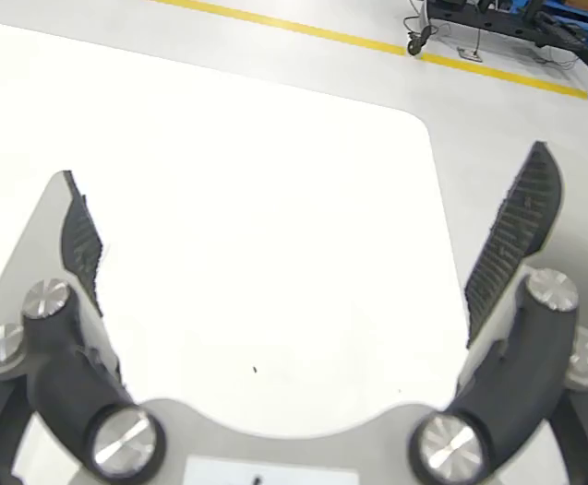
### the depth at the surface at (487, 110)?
183.7 centimetres

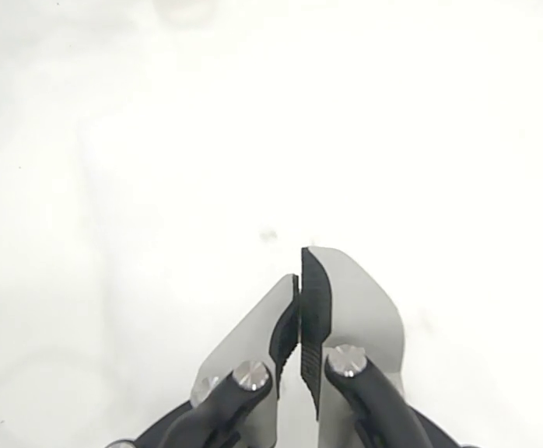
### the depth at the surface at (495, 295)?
16.4 centimetres

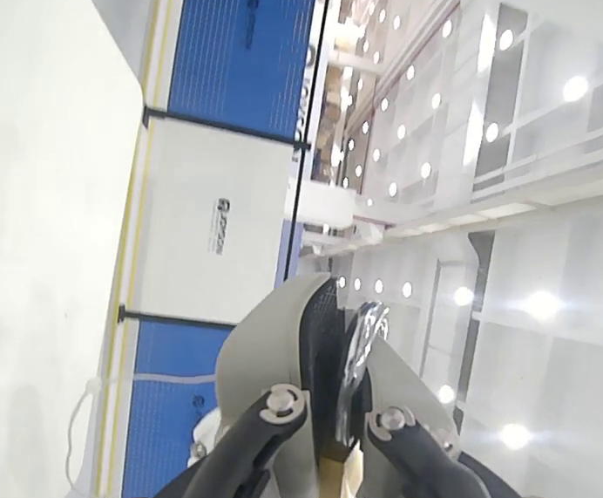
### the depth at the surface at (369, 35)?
763.5 centimetres

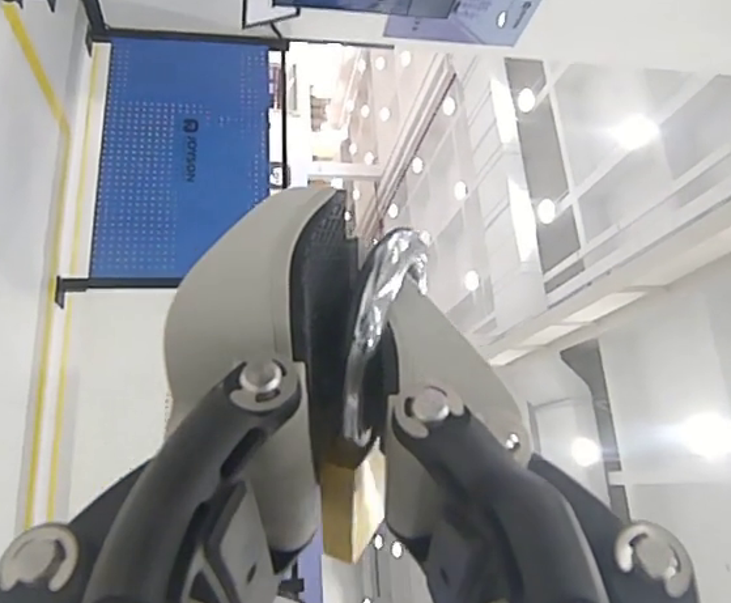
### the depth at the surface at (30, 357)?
270.2 centimetres

